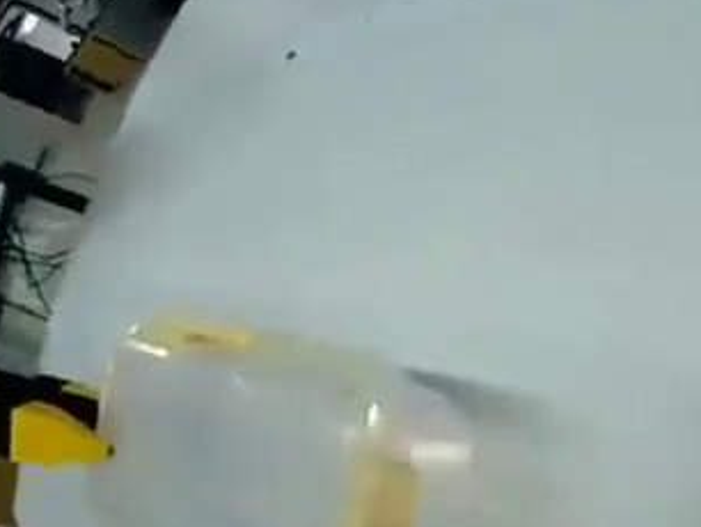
<question>What is the distance between the point at (129, 5) and the point at (113, 69), measured point to point? Give it in meters. Reply in plain English.</question>
<answer>That's roughly 0.717m.</answer>
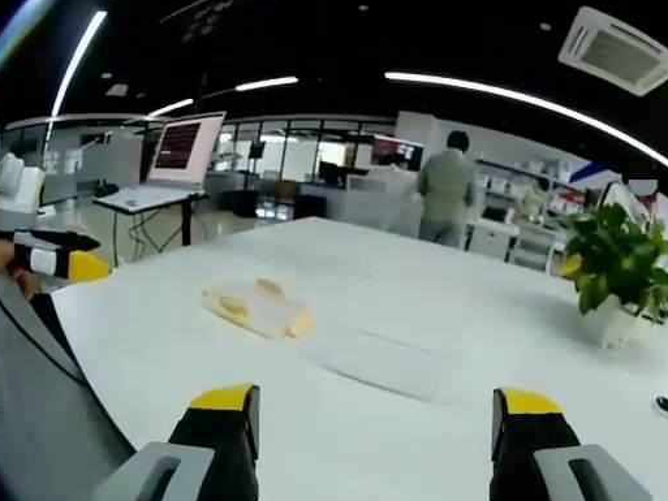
<question>What is the distance between the point at (324, 116) and the point at (267, 255), measured point to point? Give it in meters. Reply in plain English.</question>
<answer>That's roughly 5.532m.</answer>
